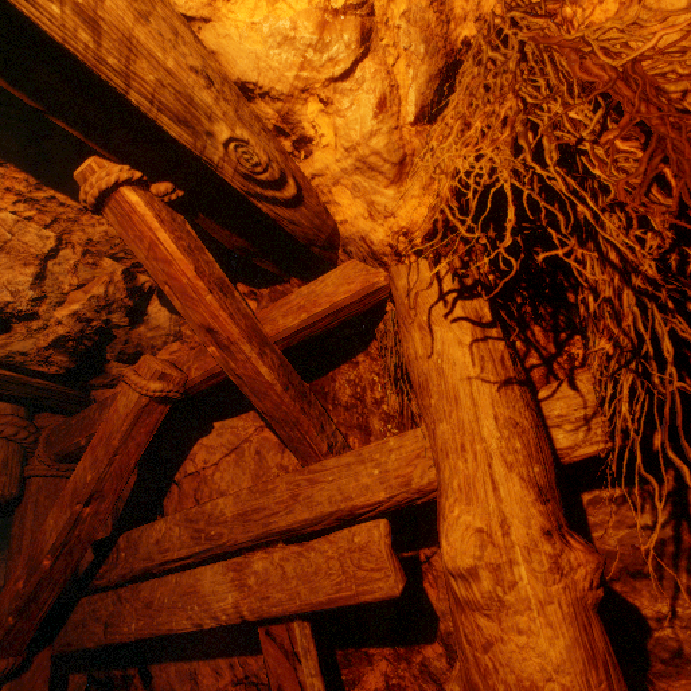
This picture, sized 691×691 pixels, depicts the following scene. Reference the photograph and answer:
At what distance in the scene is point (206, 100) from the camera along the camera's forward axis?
121 cm

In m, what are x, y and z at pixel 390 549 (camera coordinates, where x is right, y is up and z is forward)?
(0.16, -0.71, 1.45)

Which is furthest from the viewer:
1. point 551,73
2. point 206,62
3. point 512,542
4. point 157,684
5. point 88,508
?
point 157,684

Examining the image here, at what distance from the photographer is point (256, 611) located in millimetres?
1645

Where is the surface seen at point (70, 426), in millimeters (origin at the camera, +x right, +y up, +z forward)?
(-1573, -479, 2547)

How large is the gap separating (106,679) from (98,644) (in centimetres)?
57

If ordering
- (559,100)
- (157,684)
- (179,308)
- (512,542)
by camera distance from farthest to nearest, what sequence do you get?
(157,684)
(179,308)
(559,100)
(512,542)

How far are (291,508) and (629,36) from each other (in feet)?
5.67

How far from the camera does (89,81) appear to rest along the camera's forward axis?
1.33 m

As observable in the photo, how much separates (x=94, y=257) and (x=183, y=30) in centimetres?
127

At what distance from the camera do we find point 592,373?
1.06m

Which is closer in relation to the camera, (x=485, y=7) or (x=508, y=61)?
(x=508, y=61)

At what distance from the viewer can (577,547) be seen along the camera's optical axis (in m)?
0.97

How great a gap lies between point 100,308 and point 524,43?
211cm

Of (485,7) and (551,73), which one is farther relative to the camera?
(485,7)

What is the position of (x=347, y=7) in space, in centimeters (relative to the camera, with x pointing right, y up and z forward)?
(1, 85, 116)

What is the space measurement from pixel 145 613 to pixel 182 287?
1.53 meters

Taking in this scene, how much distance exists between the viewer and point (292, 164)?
1519mm

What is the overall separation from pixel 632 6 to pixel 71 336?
2539 millimetres

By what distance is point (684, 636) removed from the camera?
117cm

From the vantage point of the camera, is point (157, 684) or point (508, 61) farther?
point (157, 684)

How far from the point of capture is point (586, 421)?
4.00ft

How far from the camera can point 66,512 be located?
1.97 metres
